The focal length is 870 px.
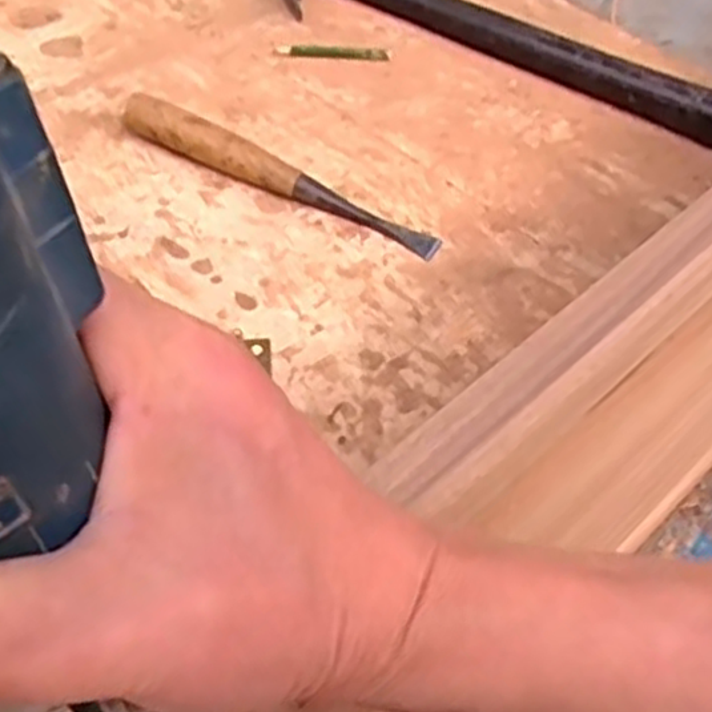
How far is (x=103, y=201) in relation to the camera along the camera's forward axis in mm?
591

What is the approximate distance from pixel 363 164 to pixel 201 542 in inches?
19.48

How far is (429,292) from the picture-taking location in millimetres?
546

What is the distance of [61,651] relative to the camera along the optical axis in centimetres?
14.3

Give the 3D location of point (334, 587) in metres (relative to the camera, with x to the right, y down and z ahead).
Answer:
(-0.004, 0.049, 0.181)

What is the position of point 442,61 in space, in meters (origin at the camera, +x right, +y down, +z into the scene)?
(0.070, -0.235, 0.711)

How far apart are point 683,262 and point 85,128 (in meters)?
0.437

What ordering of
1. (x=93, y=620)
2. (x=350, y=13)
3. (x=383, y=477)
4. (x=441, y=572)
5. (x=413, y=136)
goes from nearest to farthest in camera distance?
1. (x=93, y=620)
2. (x=441, y=572)
3. (x=383, y=477)
4. (x=413, y=136)
5. (x=350, y=13)

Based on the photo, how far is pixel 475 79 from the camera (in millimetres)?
697

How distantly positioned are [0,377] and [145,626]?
0.050 m

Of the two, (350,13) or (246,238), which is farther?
(350,13)

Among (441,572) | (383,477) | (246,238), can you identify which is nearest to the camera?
(441,572)

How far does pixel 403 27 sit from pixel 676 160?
0.253 meters

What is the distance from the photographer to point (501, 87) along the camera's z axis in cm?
68.8

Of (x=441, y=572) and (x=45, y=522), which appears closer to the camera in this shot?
(x=45, y=522)

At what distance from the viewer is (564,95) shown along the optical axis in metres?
0.681

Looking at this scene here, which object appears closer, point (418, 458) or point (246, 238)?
point (418, 458)

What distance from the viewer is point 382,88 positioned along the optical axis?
686mm

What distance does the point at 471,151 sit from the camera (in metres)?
0.642

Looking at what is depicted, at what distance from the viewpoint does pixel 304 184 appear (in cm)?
58.7

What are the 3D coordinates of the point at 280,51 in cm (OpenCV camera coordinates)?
(-6.0, -24.2, 71.5)

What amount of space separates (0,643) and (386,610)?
8.0 centimetres

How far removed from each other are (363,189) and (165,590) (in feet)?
1.581
